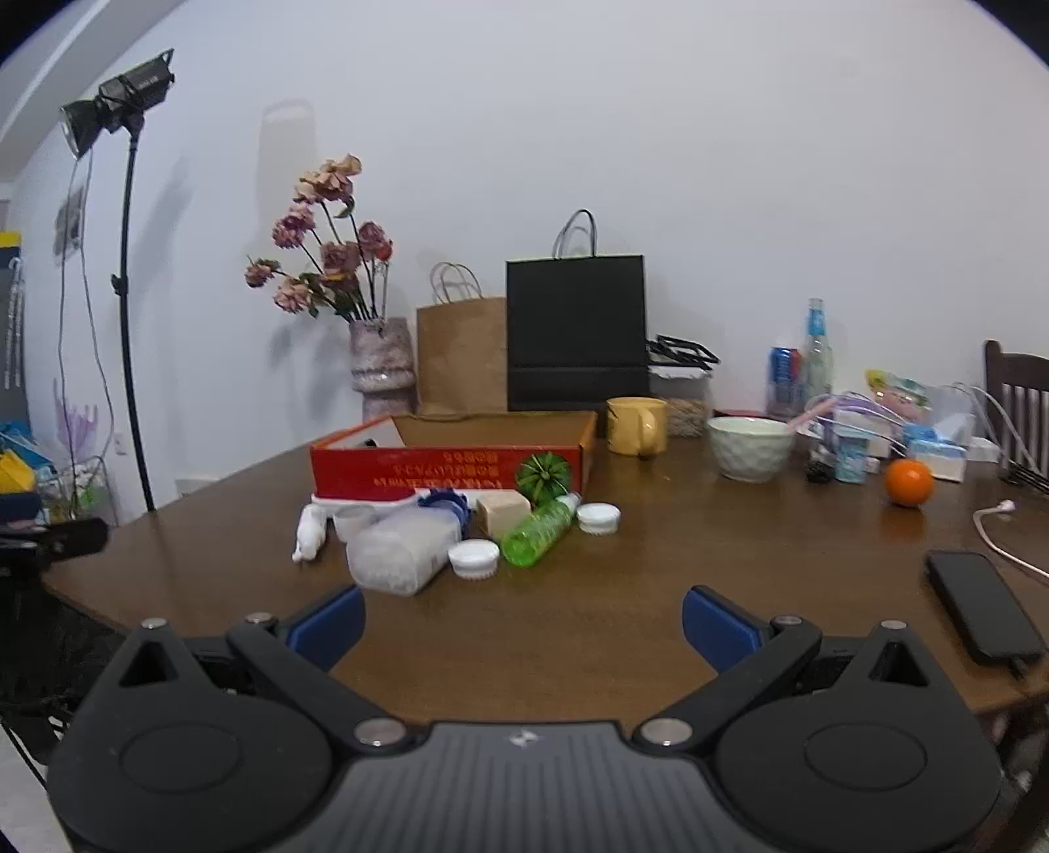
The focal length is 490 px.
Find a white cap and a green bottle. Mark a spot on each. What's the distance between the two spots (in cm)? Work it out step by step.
White cap: at (598, 520), depth ≈ 45.5 cm
Green bottle: at (530, 540), depth ≈ 40.2 cm
Difference in the image plane ≈ 6.6 cm
Depth difference = 45.5 - 40.2 = 5.3 cm
Total distance = √(difference in the image plane² + depth difference²) = √(6.6² + 5.3²) = 8.5 cm
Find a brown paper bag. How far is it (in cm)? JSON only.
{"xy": [460, 332], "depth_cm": 93.8}
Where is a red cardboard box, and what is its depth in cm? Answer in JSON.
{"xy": [478, 451], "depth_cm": 52.5}
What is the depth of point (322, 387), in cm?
111.2
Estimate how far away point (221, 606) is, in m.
0.333
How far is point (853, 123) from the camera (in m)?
0.650
